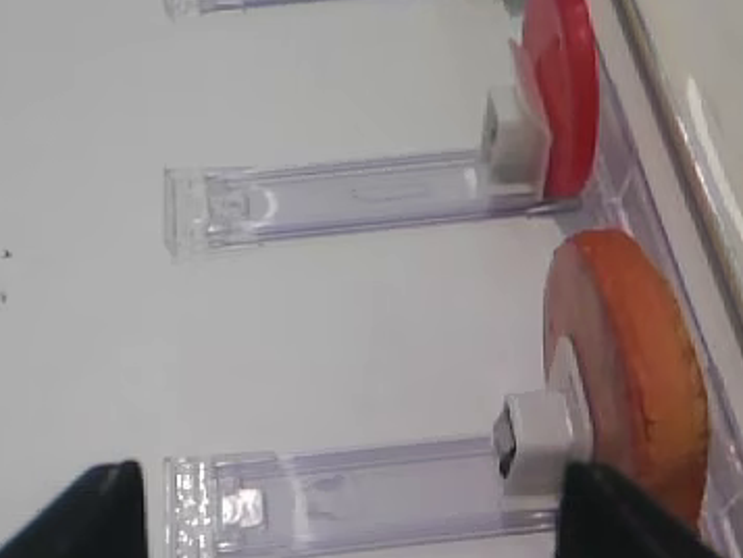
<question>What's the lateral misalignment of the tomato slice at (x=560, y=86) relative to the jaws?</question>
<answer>Something like 7.6 centimeters to the right.</answer>
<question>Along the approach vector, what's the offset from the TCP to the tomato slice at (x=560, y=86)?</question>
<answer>24.7 centimeters.</answer>
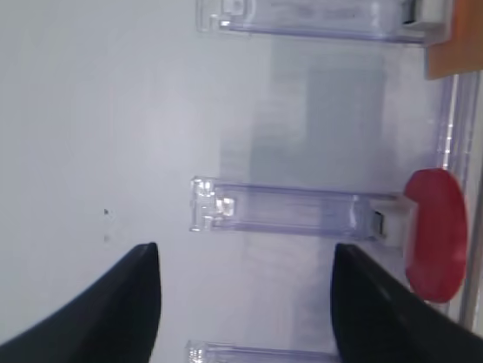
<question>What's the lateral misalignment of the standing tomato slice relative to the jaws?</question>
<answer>Something like 10.8 centimeters to the right.</answer>
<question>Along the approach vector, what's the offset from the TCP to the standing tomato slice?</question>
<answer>10.7 centimeters.</answer>
